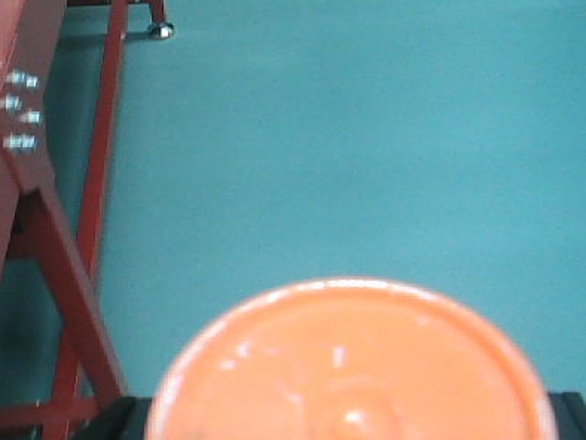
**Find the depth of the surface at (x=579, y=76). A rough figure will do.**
200 cm

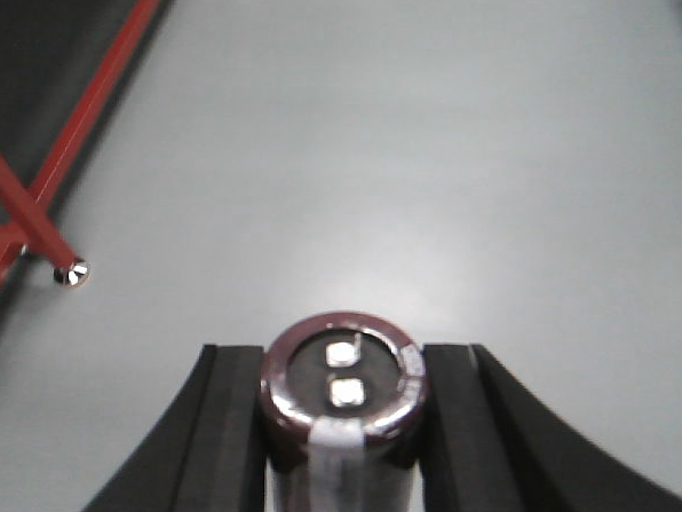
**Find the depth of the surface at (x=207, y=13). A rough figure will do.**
198 cm

